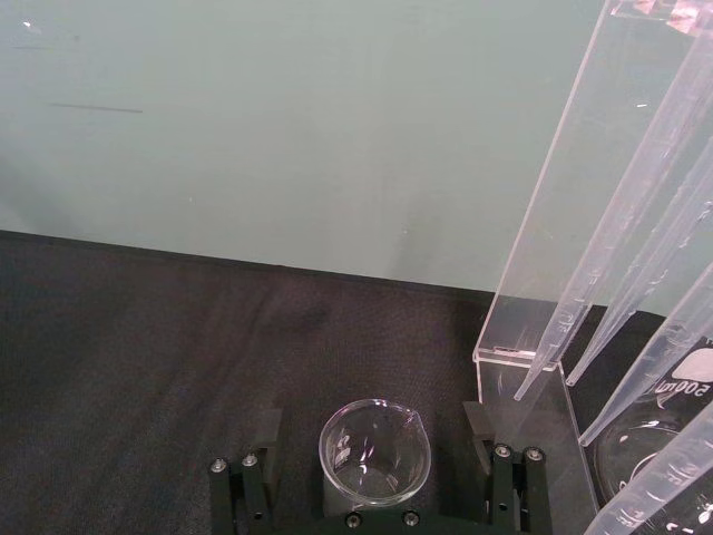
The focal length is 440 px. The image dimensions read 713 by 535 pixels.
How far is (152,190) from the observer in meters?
0.605

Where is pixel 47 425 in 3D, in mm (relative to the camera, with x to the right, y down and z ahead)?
(-142, 72, 201)

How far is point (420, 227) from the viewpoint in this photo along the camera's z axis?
23.45 inches

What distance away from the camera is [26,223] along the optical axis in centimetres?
66.8

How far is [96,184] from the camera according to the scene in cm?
60.8

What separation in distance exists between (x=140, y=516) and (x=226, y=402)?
57 millimetres

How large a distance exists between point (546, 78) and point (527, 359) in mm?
327

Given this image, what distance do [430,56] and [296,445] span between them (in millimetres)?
397

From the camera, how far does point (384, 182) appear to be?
0.553 m

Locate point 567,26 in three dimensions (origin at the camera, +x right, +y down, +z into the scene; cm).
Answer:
(20.0, -22.8, 40.9)

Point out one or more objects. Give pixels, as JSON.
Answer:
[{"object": "small glass beaker", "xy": [375, 455]}, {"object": "larger beaker", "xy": [660, 447]}]

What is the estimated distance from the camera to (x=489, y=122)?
0.480m

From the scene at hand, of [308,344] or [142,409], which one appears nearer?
[142,409]

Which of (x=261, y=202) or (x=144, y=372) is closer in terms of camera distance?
(x=144, y=372)

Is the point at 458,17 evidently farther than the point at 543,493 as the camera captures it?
Yes

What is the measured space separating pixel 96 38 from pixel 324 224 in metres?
0.336

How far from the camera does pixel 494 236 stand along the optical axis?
23.15 inches

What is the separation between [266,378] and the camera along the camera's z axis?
0.226 meters
